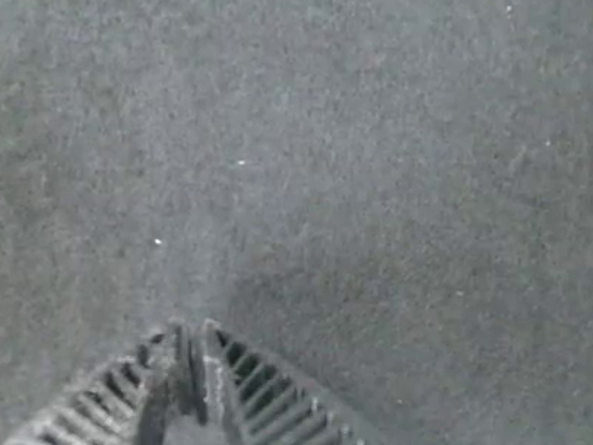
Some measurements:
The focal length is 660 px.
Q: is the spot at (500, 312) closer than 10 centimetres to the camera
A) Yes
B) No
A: B
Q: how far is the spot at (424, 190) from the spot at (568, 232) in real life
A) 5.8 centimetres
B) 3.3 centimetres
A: B
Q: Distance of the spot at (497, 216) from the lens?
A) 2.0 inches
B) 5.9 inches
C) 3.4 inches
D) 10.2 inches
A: B
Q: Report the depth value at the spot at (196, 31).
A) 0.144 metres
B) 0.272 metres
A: A
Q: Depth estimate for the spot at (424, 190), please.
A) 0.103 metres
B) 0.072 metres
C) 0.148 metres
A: C
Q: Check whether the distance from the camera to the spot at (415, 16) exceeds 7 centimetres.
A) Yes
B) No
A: A
